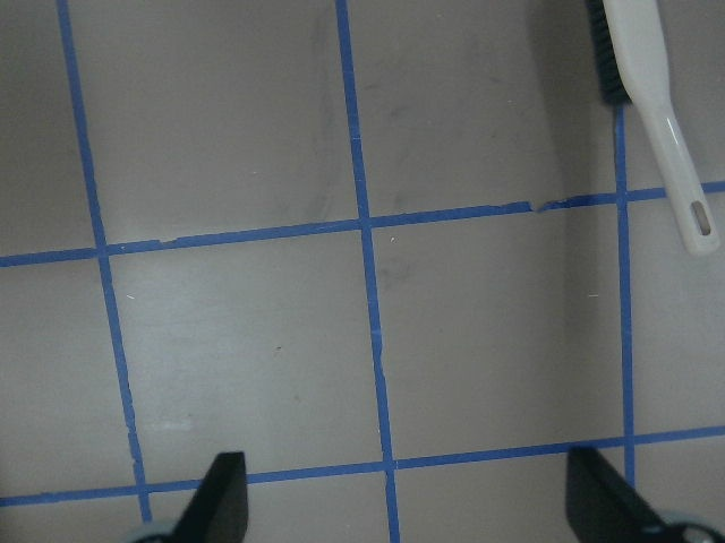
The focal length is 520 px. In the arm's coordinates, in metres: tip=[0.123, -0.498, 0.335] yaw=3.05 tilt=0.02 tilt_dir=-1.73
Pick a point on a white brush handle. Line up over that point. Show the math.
White brush handle: pixel (632, 19)
Spot straight below the gripper: (378, 306)
Offset right in the image ≈ 0.200 m
Offset up in the image ≈ 0.235 m
Image right, in the arm's axes = (cos(yaw), sin(yaw)) = (cos(3.05), sin(3.05)) = (-0.996, 0.091)
Image up, in the arm's axes = (-sin(yaw), cos(yaw)) = (-0.091, -0.996)
Move = offset right * image right + offset up * image up = 0.200 * (-0.996, 0.091) + 0.235 * (-0.091, -0.996) = (-0.221, -0.216) m
Goal = tip + move = (0.123, -0.498) + (-0.221, -0.216) = (-0.098, -0.714) m
Distance to move = sqrt((-0.221)^2 + (-0.216)^2) = 0.309 m
Lined up to begin with (within 0.02 m)? 0.309 >= 0.02, so no
